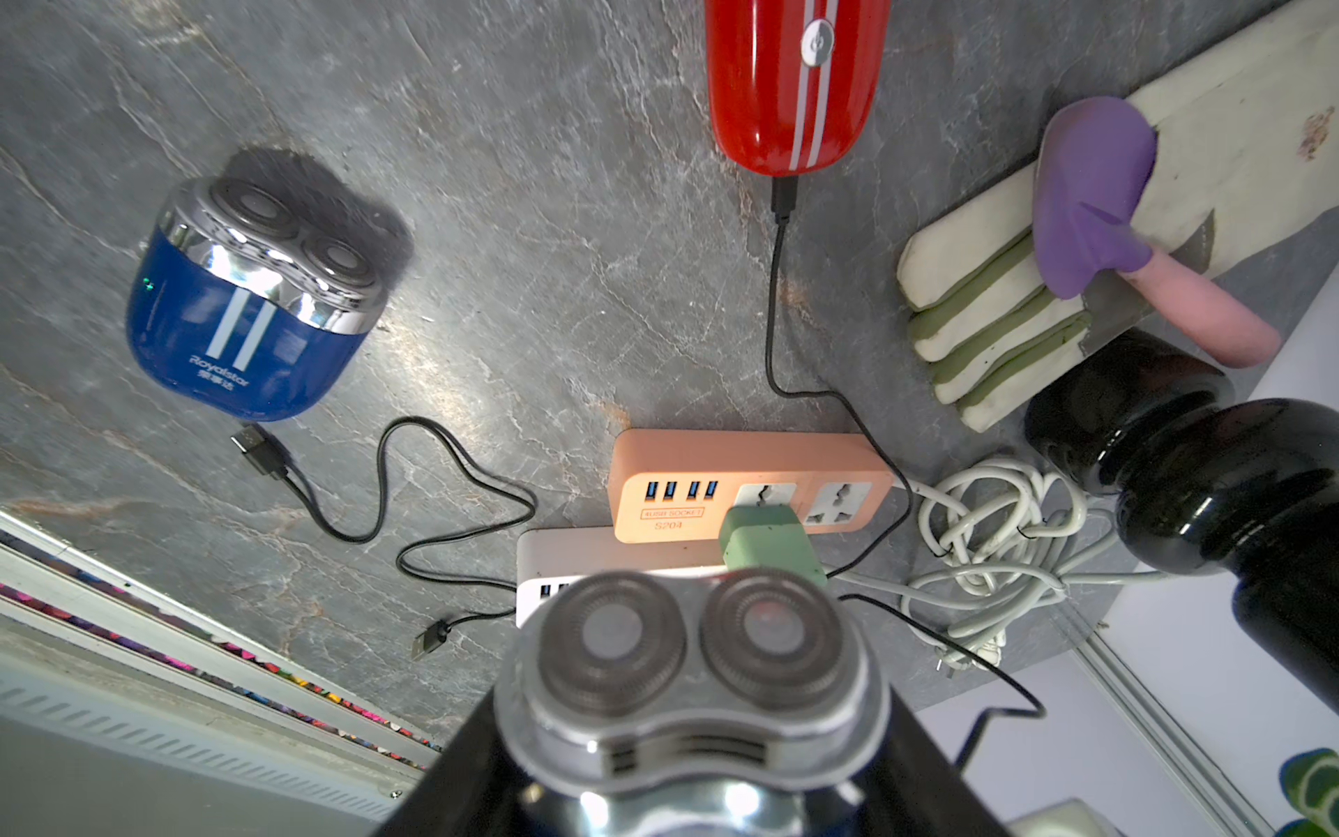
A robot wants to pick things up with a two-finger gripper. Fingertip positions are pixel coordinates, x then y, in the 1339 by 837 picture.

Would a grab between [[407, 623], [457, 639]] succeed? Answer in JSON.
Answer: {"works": true}

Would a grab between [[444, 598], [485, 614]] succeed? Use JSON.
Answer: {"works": false, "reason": "misses"}

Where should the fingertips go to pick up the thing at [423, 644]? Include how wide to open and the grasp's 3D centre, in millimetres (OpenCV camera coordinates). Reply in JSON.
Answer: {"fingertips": [[410, 624], [453, 639]], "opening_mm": 31, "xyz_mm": [-154, 130, 298]}

